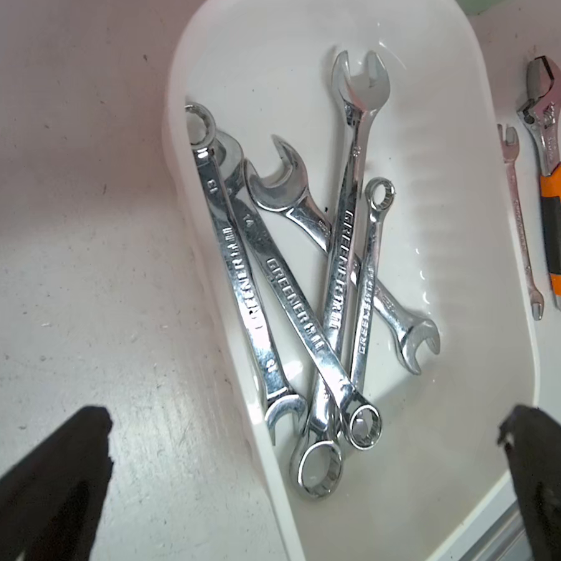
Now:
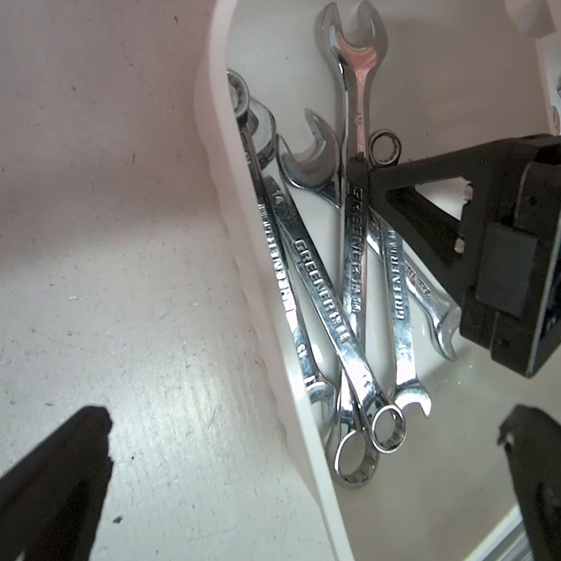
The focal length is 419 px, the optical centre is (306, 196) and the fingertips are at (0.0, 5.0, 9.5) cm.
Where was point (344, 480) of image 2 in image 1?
[306, 493]
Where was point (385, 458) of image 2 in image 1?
[351, 467]
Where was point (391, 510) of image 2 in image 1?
[351, 523]
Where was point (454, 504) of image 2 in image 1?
[412, 516]
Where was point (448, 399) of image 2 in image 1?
[412, 411]
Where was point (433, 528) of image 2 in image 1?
[390, 539]
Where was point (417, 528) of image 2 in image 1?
[375, 539]
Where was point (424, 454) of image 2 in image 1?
[384, 467]
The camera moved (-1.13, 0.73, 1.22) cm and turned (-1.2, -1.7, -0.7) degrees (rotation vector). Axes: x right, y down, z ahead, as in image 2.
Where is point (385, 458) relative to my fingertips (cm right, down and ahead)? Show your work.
In image 1: (351, 467)
Lens distortion: small
Corrected for the turn = (351, 467) rotated by (1.2, 1.7, 0.7) degrees = (360, 456)
Parallax in x = 360 - 385 = -25 px
Pixels from centre = 360 - 306 = 54 px
Depth = (focal length × move right - pixels from centre × move ahead) / parallax = (419 × (-1.13) - 54 × 1.22) / (-25) = (-473.47 - 65.88) / (-25) = -539.35 / (-25) = 21.6 cm
Right of the camera ≈ 4.1 cm
Down from the camera ≈ 12.7 cm
Offset = (right, down, depth) - fingertips = (4.1, 12.7, 21.6) - (0.0, 5.0, 9.5) = (4.1, 7.7, 12.1) cm
Between the fingers? no
